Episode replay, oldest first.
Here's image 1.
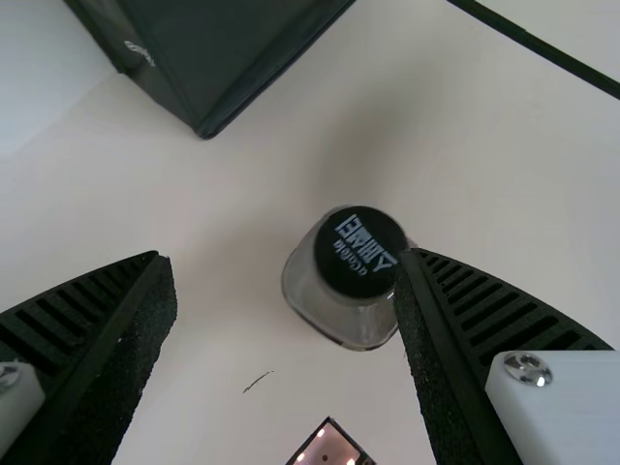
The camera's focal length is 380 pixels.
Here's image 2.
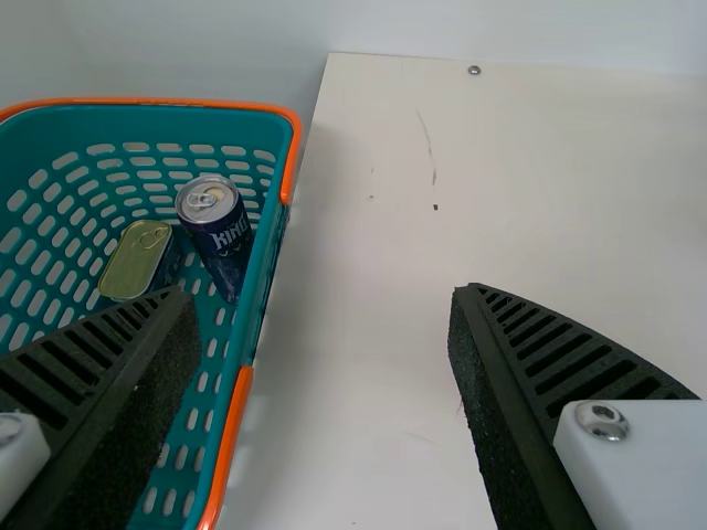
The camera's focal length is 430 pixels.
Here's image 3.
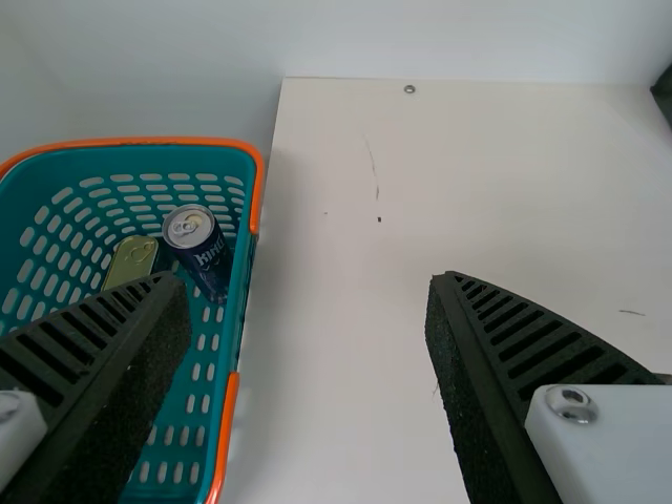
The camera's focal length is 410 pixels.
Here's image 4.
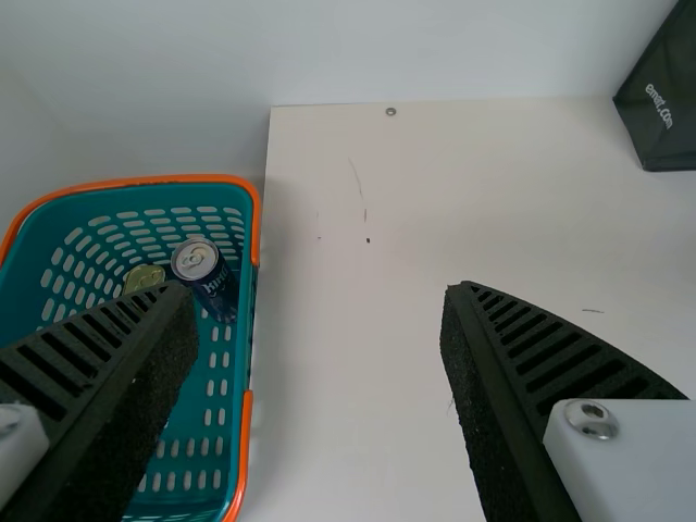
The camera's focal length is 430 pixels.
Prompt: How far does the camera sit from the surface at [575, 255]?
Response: 48.9 centimeters.

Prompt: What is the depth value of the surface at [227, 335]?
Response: 60.2 centimeters.

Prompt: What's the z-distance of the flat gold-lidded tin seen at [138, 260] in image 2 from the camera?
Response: 46.9 centimeters.

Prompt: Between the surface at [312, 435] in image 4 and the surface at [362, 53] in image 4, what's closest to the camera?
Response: The surface at [312, 435] in image 4.

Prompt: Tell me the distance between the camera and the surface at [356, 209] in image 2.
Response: 38.5 centimeters.

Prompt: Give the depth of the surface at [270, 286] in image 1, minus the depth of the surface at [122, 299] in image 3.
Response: 20.8 centimeters.

